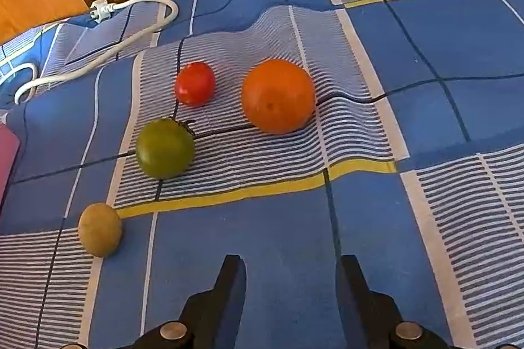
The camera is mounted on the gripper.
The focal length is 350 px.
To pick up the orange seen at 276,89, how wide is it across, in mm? 38 mm.
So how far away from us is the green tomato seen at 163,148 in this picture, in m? 0.174 m.
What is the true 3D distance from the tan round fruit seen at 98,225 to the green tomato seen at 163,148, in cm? 5.4 cm.
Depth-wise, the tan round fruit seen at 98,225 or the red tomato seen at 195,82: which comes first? The tan round fruit.
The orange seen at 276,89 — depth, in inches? 6.6 in.
